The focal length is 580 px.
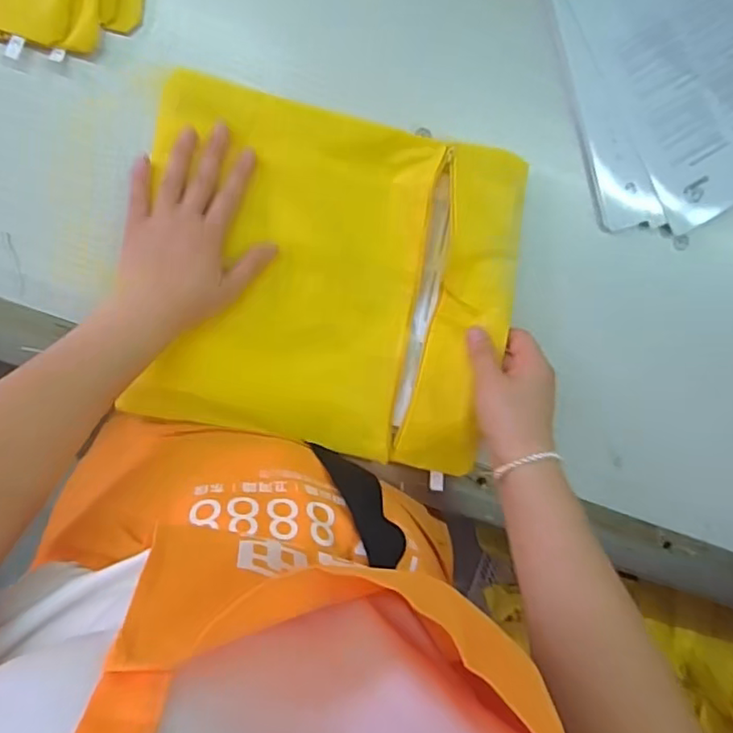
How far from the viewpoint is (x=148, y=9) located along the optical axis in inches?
16.08

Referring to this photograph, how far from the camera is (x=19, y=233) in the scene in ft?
1.378

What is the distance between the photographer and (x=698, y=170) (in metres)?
0.501

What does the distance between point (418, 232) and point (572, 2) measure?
0.721ft

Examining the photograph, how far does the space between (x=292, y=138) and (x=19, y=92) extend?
21.0cm

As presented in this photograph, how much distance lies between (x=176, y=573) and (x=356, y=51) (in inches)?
16.33

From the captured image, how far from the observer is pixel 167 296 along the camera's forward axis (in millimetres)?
398

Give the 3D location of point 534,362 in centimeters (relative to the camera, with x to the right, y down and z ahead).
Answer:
(12.2, -0.6, 45.6)

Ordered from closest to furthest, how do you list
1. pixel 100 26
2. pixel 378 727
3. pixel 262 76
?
pixel 378 727 → pixel 100 26 → pixel 262 76

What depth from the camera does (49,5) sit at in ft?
1.266

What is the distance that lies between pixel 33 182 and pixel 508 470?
0.410 m

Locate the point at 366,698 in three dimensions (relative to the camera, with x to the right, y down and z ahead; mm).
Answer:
(-2, 120, 226)

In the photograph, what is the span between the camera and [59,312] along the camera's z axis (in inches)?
16.71

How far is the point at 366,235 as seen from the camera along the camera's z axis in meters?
0.458

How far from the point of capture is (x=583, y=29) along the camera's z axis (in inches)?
18.35

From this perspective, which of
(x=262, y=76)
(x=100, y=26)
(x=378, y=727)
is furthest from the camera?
(x=262, y=76)

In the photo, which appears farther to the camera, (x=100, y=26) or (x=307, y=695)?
(x=100, y=26)

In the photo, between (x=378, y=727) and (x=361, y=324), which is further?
(x=361, y=324)

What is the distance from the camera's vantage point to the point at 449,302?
0.473 metres

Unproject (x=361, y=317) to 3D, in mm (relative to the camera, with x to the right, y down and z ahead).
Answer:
(-7, -42, 473)

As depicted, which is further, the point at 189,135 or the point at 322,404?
the point at 322,404

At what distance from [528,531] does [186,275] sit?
11.49 inches

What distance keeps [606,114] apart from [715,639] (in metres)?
0.813
